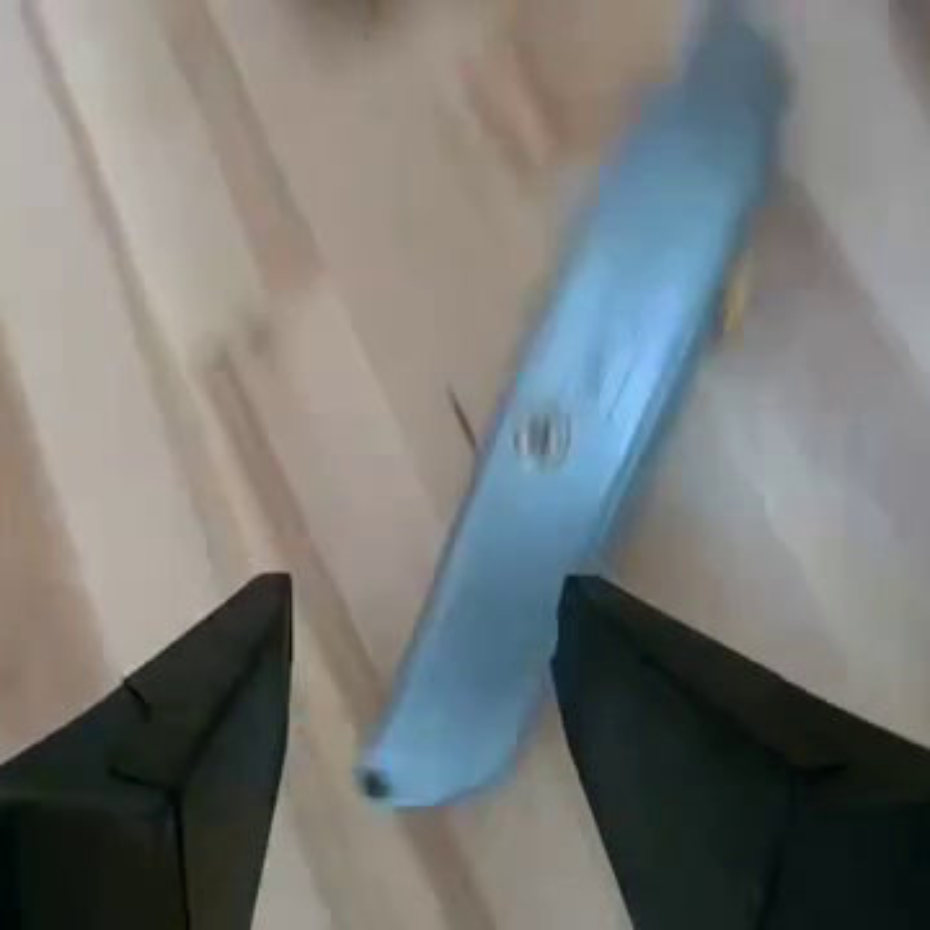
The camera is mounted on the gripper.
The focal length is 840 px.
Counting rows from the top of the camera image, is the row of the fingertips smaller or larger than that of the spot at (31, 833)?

Smaller

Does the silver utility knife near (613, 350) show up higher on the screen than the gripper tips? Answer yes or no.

Yes

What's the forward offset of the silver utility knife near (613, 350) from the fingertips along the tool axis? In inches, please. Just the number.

1.7

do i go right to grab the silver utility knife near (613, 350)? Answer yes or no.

Yes

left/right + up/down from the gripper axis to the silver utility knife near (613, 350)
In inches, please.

1.4 right, 0.9 up

